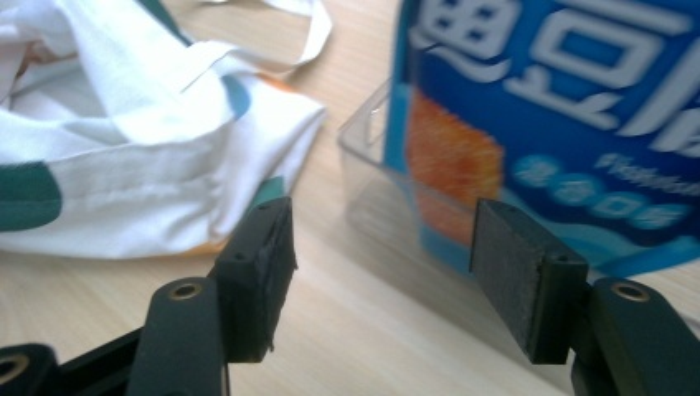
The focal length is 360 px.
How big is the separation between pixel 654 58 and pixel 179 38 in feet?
1.02

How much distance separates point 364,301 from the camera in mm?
223

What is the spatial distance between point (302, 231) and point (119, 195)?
11.2 cm

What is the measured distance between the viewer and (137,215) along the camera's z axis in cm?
21.0

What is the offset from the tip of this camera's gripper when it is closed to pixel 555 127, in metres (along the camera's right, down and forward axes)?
(0.070, -0.033, 0.024)

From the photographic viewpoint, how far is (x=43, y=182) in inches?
7.19

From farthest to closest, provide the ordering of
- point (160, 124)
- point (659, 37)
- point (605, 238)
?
1. point (160, 124)
2. point (605, 238)
3. point (659, 37)

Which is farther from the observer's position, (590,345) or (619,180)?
(619,180)

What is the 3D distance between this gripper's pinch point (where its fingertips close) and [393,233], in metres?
0.14

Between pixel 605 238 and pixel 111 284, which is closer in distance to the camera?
pixel 605 238

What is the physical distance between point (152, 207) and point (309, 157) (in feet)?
0.40

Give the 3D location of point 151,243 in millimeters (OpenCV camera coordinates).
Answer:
(-119, 27, 214)

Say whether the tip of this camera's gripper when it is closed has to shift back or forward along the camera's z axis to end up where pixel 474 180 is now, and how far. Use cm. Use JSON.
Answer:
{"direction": "forward", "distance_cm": 6.2}

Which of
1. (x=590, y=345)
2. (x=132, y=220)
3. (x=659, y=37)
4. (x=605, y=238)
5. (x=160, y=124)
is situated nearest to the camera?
(x=590, y=345)

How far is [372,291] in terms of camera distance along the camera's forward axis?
22.6 cm

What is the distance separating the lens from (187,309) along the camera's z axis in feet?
0.20

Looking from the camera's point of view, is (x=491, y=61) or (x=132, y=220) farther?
(x=132, y=220)

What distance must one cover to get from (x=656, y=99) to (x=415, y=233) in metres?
0.16

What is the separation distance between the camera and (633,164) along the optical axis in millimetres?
128

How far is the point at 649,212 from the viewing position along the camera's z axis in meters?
0.14

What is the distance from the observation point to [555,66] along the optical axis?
0.12 metres

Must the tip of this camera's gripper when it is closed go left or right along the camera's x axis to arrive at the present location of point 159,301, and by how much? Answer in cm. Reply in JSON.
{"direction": "left", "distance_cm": 4.3}

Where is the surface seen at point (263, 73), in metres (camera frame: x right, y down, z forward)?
(-0.074, -0.108, 0.311)

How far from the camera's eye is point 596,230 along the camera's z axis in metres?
0.15

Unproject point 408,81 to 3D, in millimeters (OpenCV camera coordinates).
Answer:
(29, -56, 173)

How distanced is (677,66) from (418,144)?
101 millimetres

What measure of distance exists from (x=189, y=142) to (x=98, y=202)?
0.06 m
